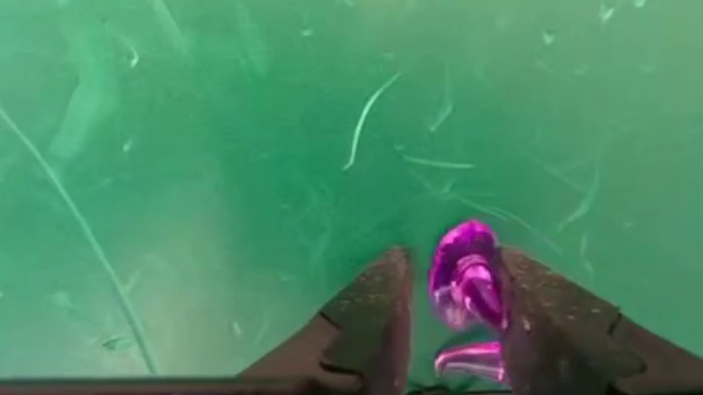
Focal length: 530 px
How far off is the purple trinket seen at x=461, y=280 from whoever took this picture, in cm?
10.4
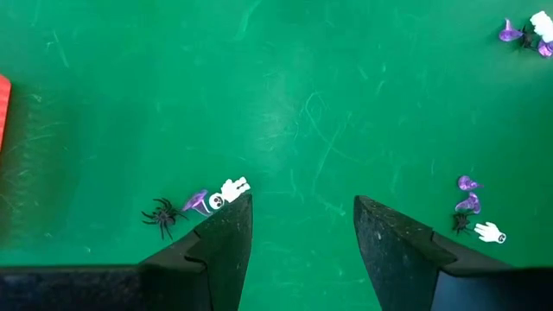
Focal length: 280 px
How far off is the small white skull seen at x=226, y=189 from whoever took this picture, in cm?
23.1
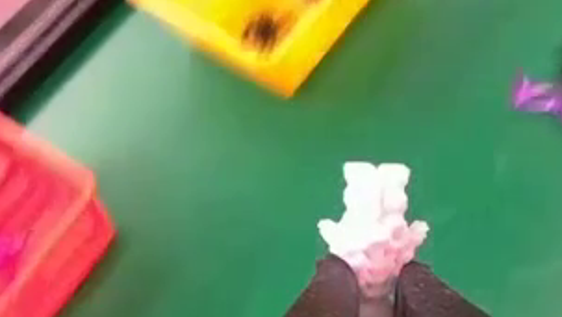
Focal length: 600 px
How far off is the spot at pixel x=548, y=84 from whoever took this picture, in cm?
33.4
